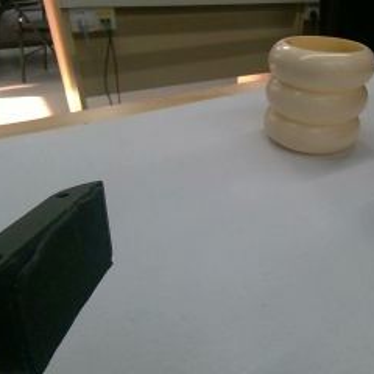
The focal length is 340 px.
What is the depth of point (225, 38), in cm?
166.9
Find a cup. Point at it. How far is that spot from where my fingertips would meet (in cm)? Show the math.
Where the fingertips would meet: pixel (270, 193), depth ≈ 11.2 cm
Cup: pixel (318, 94), depth ≈ 31.3 cm
Ahead = object depth - fingertip depth = 31.3 - 11.2 = 20.1 cm
Right of the fingertips ≈ 6.3 cm
Down from the fingertips ≈ -8.8 cm
Straight-line distance = sqrt(ahead^2 + right^2 + down^2) = sqrt(20.1^2 + 6.3^2 + (-8.8)^2) = 22.8 cm
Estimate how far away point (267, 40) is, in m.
1.797
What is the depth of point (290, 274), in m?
0.213
